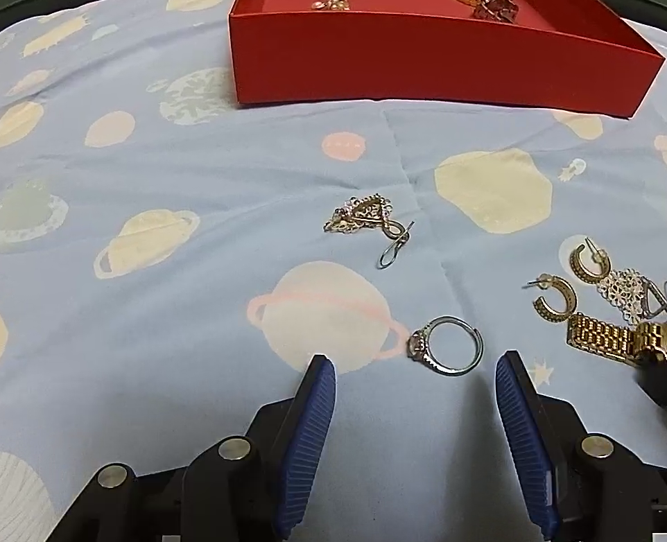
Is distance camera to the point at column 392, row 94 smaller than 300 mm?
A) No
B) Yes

B

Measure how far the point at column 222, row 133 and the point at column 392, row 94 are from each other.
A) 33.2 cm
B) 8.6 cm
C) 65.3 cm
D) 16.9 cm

B

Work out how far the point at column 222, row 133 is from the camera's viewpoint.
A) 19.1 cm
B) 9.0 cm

A

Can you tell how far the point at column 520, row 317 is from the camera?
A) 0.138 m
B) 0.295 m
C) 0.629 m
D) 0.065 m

A

